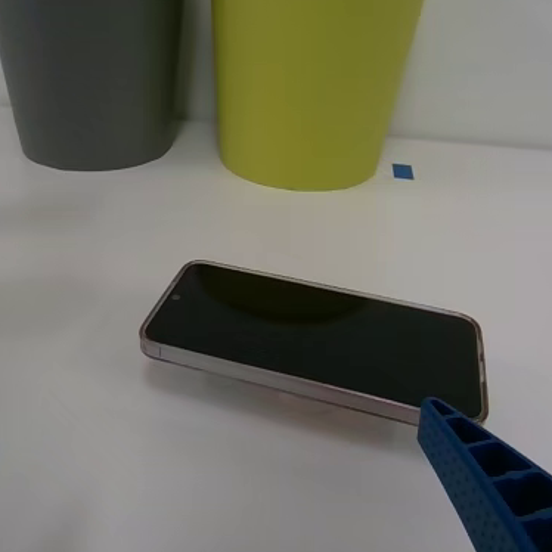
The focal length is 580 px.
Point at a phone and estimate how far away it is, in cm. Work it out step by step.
Position in the image: (316, 340)
Opposite edges: (152, 309), (487, 380)
Size in pixels = √((487 − 152)² + (380 − 309)²) = 342 px
Real size ≈ 16.4 cm
Depth = focal length × real size ÷ size in pixels = 580 × 16.4 ÷ 342 = 27.8 cm
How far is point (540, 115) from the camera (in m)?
0.62
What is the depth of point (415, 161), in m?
0.60
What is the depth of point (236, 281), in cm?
32.6
